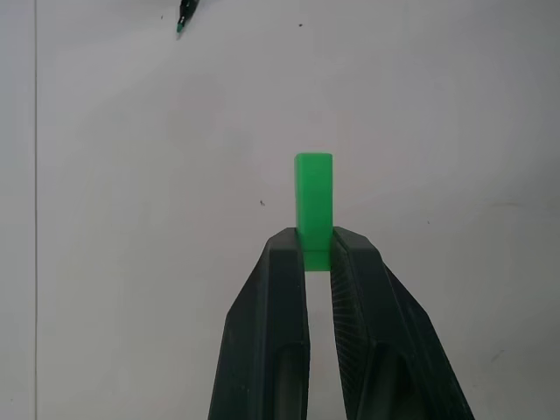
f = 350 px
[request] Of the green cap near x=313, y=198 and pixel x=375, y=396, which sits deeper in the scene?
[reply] the green cap near x=313, y=198
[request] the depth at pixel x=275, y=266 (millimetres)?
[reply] 73 mm
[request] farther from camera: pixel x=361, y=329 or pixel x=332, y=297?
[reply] pixel x=332, y=297
